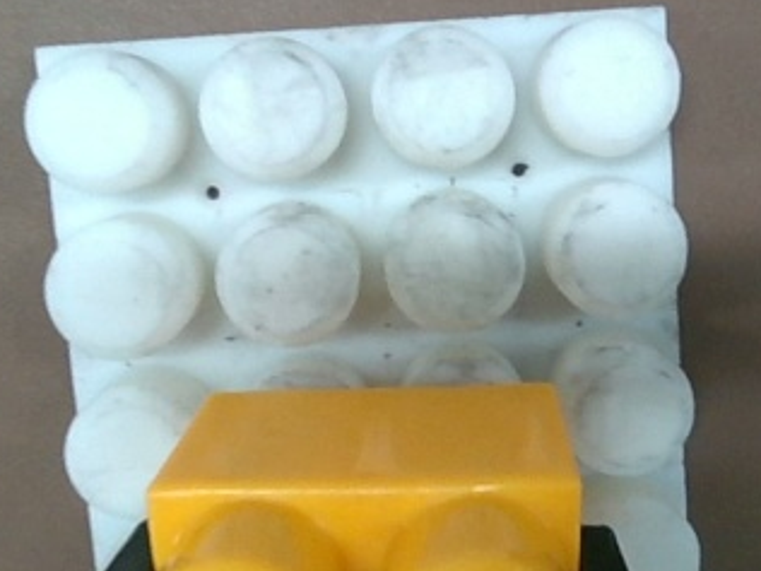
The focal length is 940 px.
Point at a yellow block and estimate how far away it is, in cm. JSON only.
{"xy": [343, 531], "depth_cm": 13.3}
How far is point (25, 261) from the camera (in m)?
0.196
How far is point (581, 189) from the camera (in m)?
0.184
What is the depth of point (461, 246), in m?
0.179
